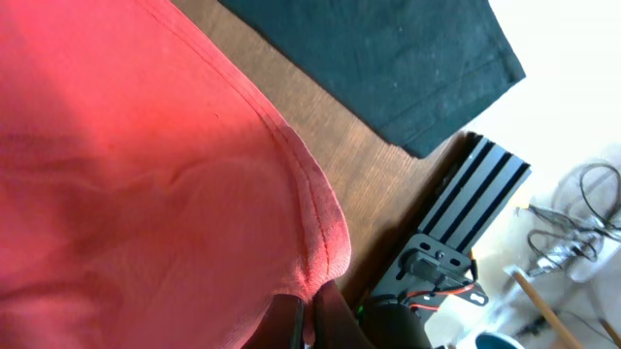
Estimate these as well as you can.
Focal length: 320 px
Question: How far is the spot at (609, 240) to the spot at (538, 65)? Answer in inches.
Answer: 57 in

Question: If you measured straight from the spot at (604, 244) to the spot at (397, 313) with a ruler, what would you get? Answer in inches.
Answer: 58 in

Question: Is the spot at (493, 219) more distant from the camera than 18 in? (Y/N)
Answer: N

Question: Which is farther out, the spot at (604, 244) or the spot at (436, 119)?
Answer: the spot at (604, 244)

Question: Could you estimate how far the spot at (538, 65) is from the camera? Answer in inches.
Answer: 11 in

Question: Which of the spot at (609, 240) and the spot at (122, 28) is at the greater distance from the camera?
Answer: the spot at (609, 240)

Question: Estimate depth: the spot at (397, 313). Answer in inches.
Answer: 11 in

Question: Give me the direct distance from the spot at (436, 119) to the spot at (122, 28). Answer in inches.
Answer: 10 in

